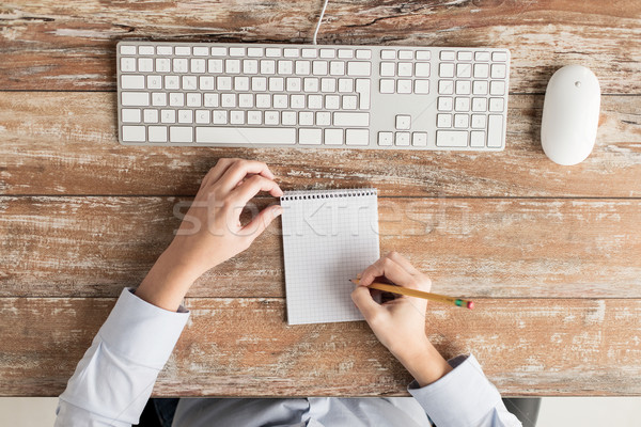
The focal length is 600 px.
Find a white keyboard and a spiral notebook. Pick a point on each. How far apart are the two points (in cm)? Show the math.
White keyboard: pixel (313, 95), depth ≈ 66.2 cm
Spiral notebook: pixel (327, 251), depth ≈ 68.5 cm
Gap across the image ≈ 17.3 cm
Depth gap = 68.5 − 66.2 = 2.3 cm
Distance = √(gap across the image² + depth gap²) = √(17.3² + 2.3²) = 17.5 cm
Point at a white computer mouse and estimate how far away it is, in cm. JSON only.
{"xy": [571, 115], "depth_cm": 65.4}
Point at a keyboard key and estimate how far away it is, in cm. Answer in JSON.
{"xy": [246, 136], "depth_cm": 66.5}
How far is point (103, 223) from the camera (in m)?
0.681
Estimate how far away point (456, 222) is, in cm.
69.2
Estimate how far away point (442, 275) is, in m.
0.695
